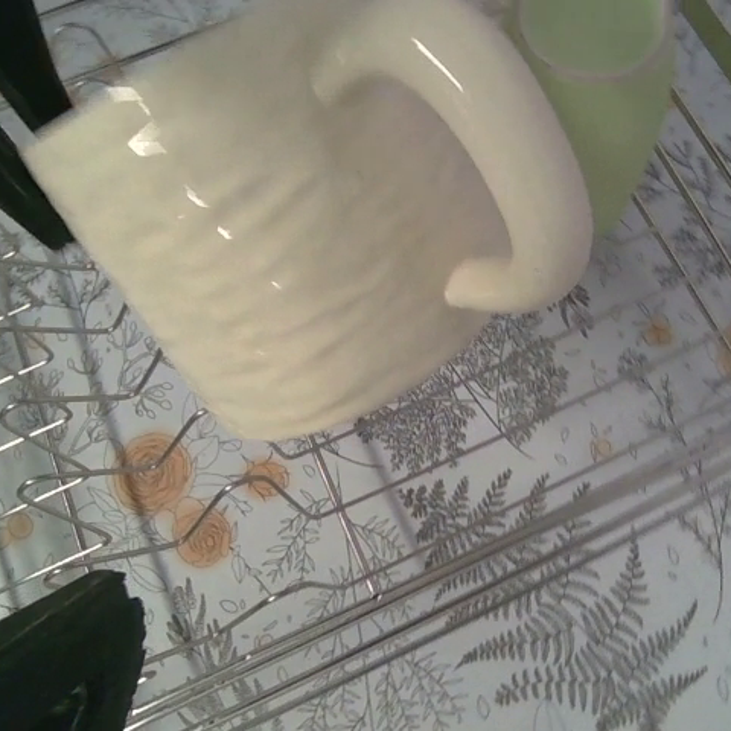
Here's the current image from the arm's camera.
(1) If a robot cleared objects in order of distance from the camera, farthest first, would the pale green cup seen at 596,84 be cleared before the cream cup seen at 296,229?
Solution: Yes
(2) In which direction, rightward or leftward from the camera, would a sideways sweep of the pale green cup seen at 596,84 bring it into contact with the cream cup seen at 296,229?
Solution: Leftward
(3) If each object's y is its pixel distance from the top edge of the image, which is farther from zero, the cream cup seen at 296,229 or the pale green cup seen at 596,84?
Solution: The cream cup
(4) If only the right half of the picture were blacked out, would the pale green cup seen at 596,84 be mostly blacked out too?
Solution: Yes
(5) If a fog effect that thickens with distance were added to this image, which of the cream cup seen at 296,229 or the pale green cup seen at 596,84 would stay more clearly visible?
Solution: The cream cup
